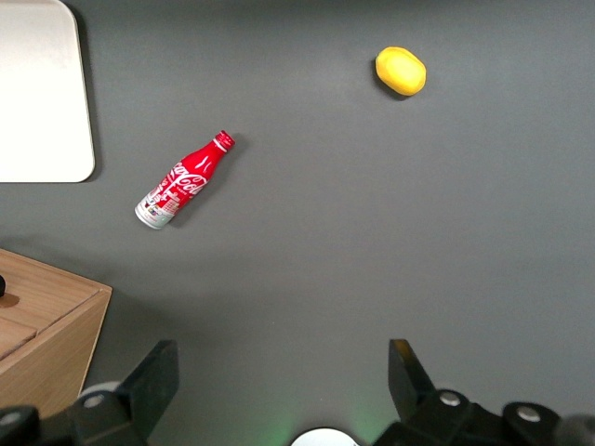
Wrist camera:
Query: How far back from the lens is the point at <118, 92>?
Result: Around 56.1cm
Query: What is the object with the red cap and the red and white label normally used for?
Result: It is normally used for holding a soft drink.
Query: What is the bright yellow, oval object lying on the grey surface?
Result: It is a lemon.
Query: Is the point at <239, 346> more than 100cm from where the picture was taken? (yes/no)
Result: No
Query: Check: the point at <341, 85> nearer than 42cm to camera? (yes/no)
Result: No
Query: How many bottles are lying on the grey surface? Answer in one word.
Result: One
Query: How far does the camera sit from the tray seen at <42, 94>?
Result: Around 55.6cm
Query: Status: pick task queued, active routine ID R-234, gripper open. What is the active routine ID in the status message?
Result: The active routine ID is R-234.
